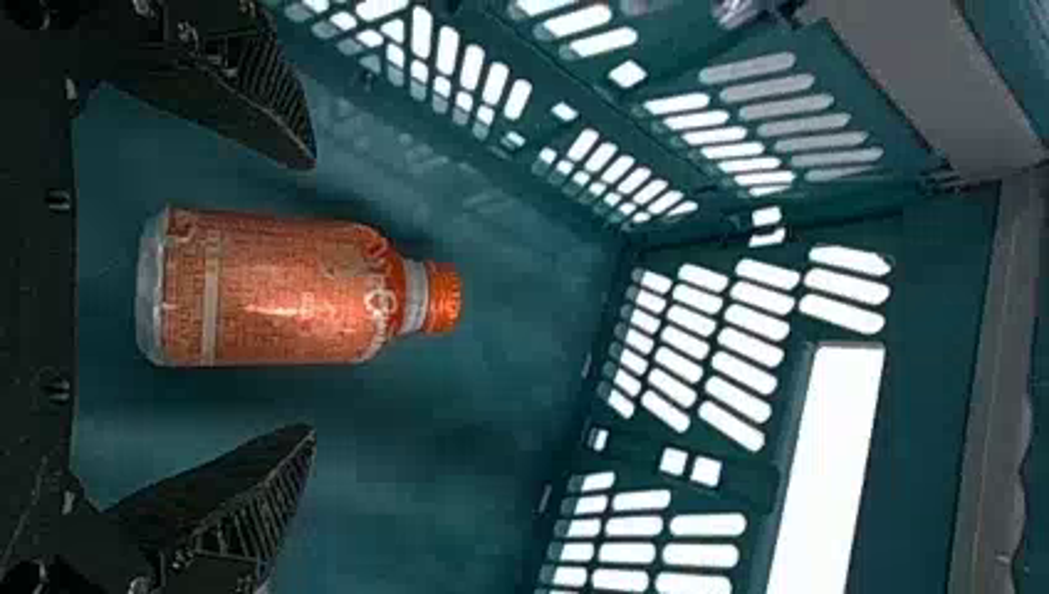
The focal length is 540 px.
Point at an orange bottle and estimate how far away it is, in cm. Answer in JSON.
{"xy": [270, 290], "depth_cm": 21.0}
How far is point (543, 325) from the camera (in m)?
0.358
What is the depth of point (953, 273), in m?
0.206
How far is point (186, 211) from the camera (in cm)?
20.9
